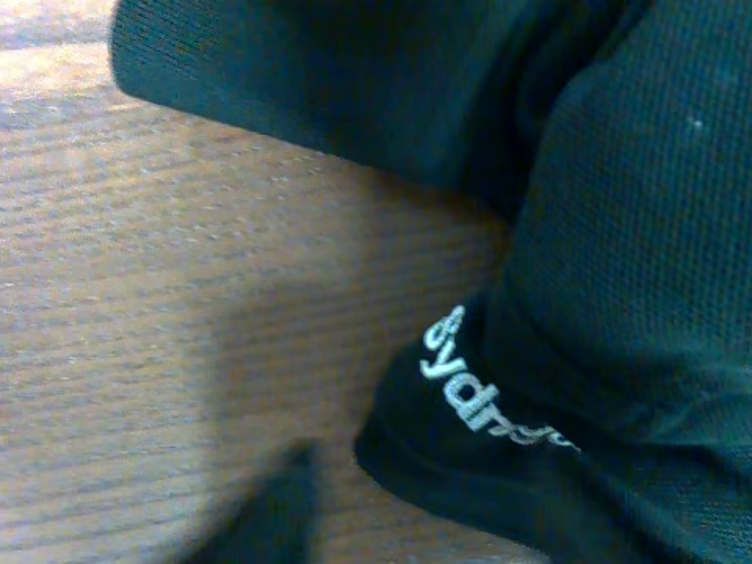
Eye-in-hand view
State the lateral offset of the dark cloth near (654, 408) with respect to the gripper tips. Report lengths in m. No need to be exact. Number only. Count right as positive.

+0.04

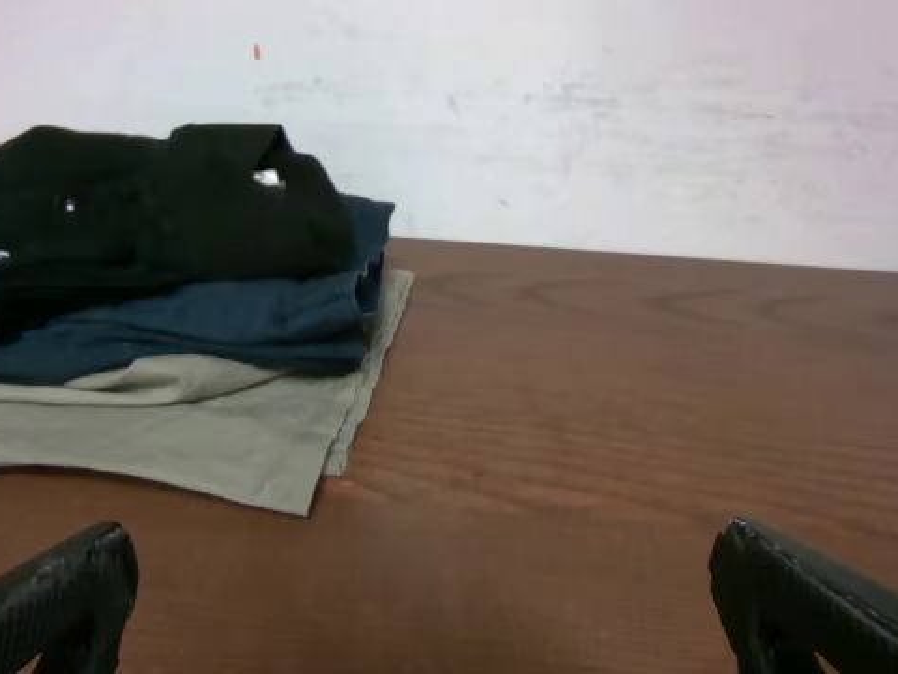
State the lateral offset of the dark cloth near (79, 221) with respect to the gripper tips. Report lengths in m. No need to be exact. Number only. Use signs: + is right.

-0.20

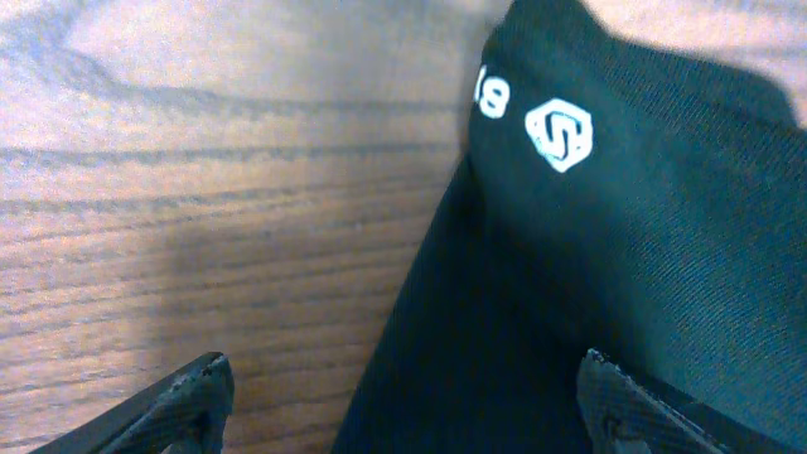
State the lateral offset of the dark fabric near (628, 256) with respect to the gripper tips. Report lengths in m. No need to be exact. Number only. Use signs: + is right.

+0.06

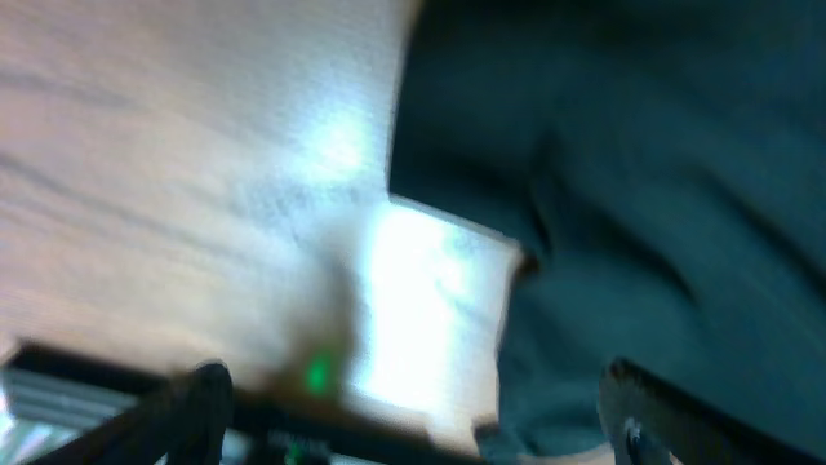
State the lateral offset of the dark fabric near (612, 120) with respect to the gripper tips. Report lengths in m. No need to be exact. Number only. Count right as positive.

+0.09

